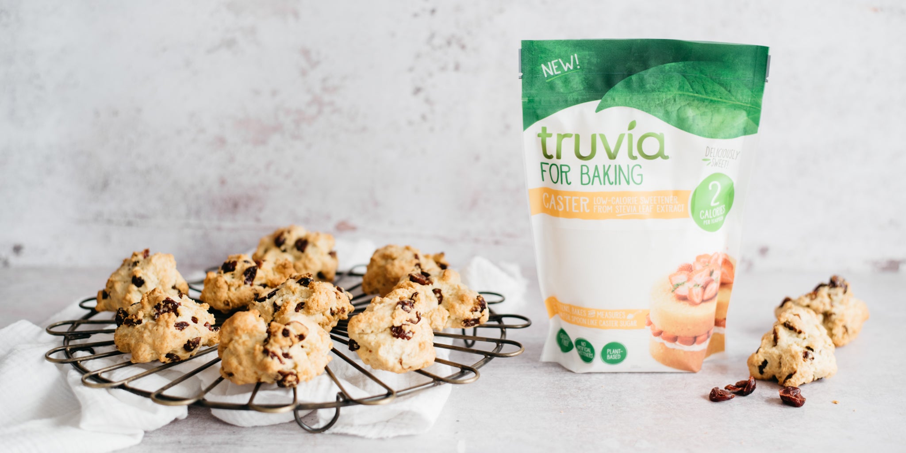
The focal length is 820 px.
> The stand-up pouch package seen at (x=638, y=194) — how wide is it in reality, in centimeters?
14.3
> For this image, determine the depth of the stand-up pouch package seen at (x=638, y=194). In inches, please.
21.3
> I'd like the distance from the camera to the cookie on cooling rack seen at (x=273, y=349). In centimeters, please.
46.4
